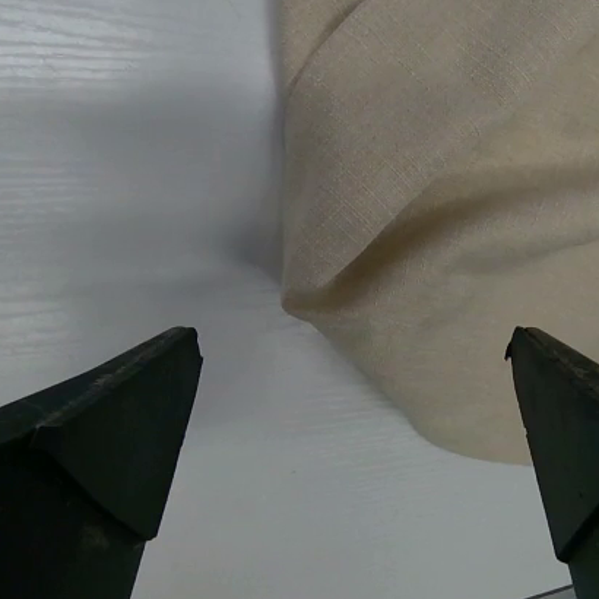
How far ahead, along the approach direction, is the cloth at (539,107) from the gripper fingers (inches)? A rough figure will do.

5

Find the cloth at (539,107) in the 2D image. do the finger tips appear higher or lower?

lower

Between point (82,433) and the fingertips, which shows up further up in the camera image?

the fingertips

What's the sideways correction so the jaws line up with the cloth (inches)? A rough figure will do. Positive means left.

-3

